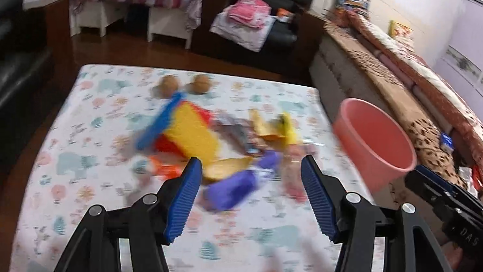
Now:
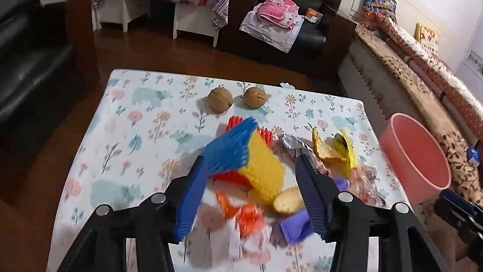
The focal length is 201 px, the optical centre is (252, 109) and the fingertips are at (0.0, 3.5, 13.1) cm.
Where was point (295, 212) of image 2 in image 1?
[223, 179]
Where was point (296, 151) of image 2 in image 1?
[232, 128]
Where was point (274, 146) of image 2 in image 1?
[215, 125]
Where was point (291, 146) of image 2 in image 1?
[228, 124]
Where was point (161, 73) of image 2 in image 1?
[123, 66]
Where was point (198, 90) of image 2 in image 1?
[153, 79]
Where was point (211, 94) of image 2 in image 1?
[162, 82]
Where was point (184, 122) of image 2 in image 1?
[138, 106]
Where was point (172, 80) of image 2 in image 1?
[132, 72]
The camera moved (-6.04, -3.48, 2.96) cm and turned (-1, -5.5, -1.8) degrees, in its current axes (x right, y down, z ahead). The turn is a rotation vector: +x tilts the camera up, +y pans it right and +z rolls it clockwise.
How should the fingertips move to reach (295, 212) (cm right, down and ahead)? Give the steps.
Match in image 1: (223, 179)
Lens distortion: too large to triangulate
Depth ≈ 19.4 cm
Right of the camera ≈ 4.6 cm
Down from the camera ≈ 11.2 cm
From the fingertips = (right, down, depth) − fingertips = (4.6, 11.2, 19.4) − (0.0, 3.5, 13.1) = (4.6, 7.7, 6.3) cm
Between the fingers? no
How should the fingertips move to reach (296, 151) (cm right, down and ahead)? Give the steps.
Match in image 1: (232, 128)
Lens distortion: small
Corrected for the turn = (232, 128) rotated by (1, 5.5, 1.8) degrees = (251, 124)
Shift in x = 251 − 296 = -45 px
Pixels from centre = 251 − 252 = -1 px
Depth = (focal length × move right − pixels from centre × move ahead) / shift = (201 × (-6.04) − (-1) × 2.96) / (-45) = (-1214.04 − (-2.96)) / (-45) = -1211.08 / (-45) = 26.9 cm
Right of the camera ≈ 6.0 cm
Down from the camera ≈ 5.8 cm
From the fingertips = (right, down, depth) − fingertips = (6.0, 5.8, 26.9) − (0.0, 3.5, 13.1) = (6.0, 2.3, 13.8) cm
Between the fingers? no
